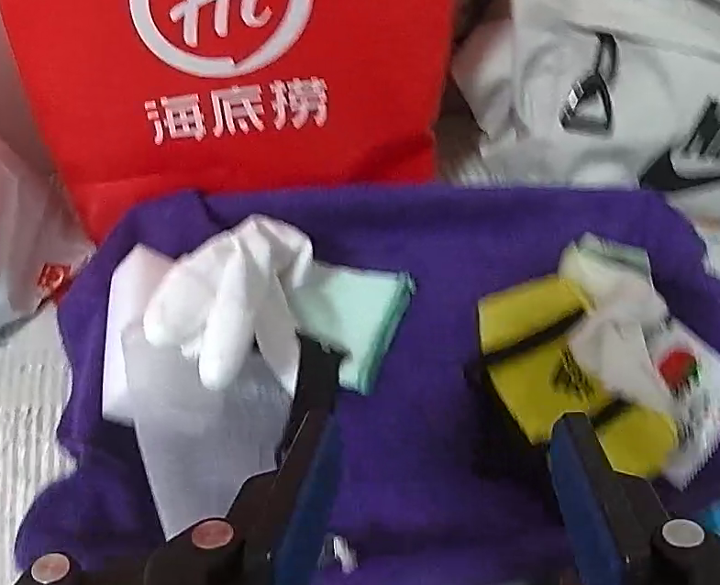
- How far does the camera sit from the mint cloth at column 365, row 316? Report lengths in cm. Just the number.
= 29.5
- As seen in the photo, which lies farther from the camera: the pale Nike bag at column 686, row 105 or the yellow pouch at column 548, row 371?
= pale Nike bag
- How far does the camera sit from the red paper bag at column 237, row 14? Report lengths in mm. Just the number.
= 235
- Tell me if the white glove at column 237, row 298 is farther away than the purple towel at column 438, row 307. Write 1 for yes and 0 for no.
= 0
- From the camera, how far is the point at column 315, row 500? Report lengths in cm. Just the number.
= 9.8
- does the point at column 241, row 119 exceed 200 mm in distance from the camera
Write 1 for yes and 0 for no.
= 1
